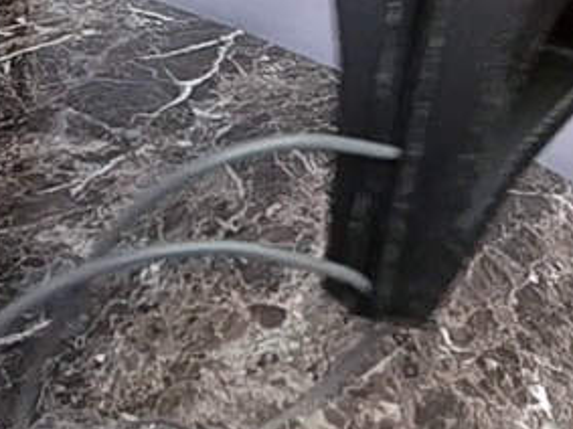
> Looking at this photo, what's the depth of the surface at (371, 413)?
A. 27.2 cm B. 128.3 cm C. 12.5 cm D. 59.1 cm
A
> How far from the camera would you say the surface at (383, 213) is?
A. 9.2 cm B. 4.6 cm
A
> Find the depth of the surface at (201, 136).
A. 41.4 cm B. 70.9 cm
A
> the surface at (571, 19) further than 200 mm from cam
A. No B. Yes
A
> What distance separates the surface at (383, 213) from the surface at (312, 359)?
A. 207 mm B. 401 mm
A
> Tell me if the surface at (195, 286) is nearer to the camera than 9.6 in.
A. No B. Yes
A
